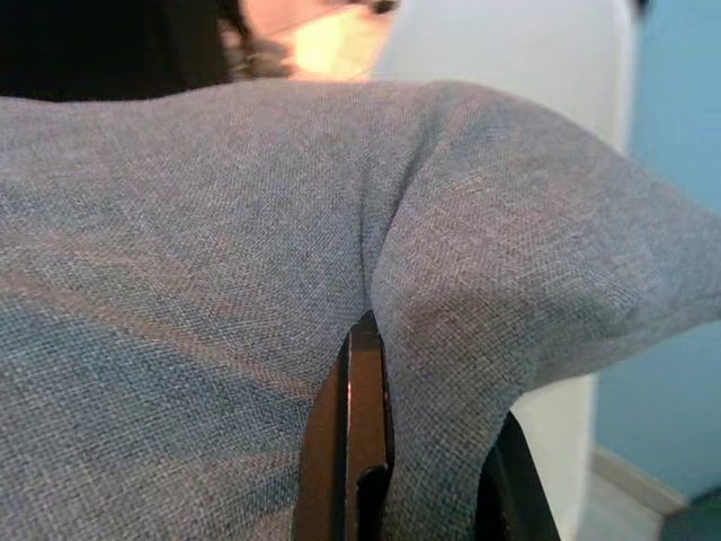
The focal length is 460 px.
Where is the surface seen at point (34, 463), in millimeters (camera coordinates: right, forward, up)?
(-52, 72, -31)

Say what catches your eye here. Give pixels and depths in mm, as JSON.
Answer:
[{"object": "pillow", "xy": [169, 227], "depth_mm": 106}]

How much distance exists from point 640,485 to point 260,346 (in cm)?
95.0

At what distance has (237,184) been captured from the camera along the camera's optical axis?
0.117 metres

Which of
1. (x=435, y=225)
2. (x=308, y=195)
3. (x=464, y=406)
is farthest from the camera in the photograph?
(x=308, y=195)

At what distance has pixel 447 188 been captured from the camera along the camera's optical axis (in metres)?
0.102

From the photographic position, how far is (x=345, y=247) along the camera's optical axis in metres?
0.114

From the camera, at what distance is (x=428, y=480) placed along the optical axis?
0.206 feet

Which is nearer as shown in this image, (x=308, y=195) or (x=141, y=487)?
(x=141, y=487)

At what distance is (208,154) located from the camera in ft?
0.398

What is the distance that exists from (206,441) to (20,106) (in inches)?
4.32

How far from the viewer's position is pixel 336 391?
7.3 centimetres

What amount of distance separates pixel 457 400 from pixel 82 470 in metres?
0.061

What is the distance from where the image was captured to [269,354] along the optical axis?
95mm

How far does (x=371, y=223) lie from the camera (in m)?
0.115

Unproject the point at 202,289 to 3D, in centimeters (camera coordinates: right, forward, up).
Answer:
(-3.4, 9.8, -0.5)

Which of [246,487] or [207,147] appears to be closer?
[246,487]
